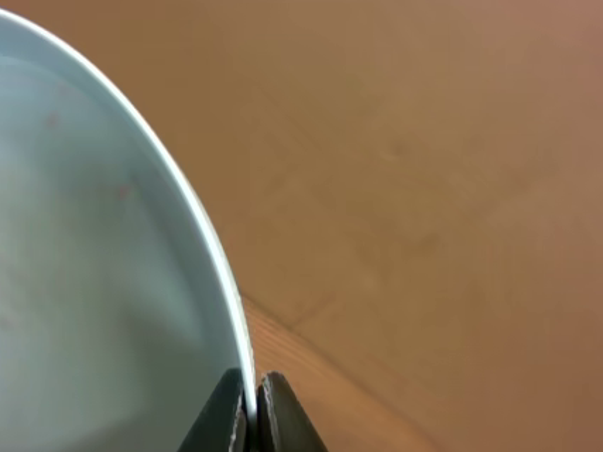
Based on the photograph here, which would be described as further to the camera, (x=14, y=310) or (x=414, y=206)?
(x=414, y=206)

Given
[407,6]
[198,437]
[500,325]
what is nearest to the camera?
[198,437]

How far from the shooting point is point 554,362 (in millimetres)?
527

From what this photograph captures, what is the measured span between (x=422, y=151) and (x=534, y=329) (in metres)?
0.243

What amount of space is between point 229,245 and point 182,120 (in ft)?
0.482

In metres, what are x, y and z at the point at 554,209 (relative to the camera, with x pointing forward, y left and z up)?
(0.417, -0.215, 0.014)

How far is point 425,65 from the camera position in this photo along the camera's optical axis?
36.0 centimetres

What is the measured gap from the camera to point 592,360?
51.6 centimetres

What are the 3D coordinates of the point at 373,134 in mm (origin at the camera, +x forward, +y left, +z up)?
(400, -60, 78)

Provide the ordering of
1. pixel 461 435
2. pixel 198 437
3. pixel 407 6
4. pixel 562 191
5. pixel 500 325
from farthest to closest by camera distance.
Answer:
pixel 461 435 > pixel 500 325 > pixel 562 191 > pixel 407 6 > pixel 198 437

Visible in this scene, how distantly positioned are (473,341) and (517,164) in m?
0.220

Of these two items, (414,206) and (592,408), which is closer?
(414,206)

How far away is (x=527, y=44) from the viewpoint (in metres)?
0.342

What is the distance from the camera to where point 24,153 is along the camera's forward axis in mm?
115

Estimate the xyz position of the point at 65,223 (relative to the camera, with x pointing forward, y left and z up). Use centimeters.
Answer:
(11.4, 6.2, 0.1)

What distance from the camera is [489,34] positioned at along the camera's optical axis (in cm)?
34.1

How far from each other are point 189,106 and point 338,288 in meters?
0.250

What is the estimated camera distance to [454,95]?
0.371m

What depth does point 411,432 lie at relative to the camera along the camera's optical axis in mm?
573

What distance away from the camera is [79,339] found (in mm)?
113

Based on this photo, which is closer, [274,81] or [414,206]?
[274,81]

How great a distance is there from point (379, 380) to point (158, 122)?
0.404m

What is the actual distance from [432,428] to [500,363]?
13.8cm
